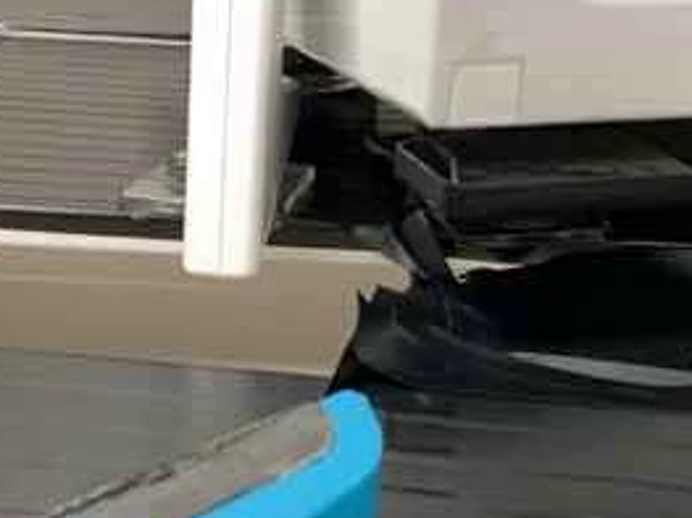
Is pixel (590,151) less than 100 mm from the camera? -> Nope
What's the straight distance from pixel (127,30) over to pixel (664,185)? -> 383 mm
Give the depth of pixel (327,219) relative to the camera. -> 342 mm
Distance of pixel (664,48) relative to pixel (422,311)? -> 89 mm
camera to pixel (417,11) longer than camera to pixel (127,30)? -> Nope
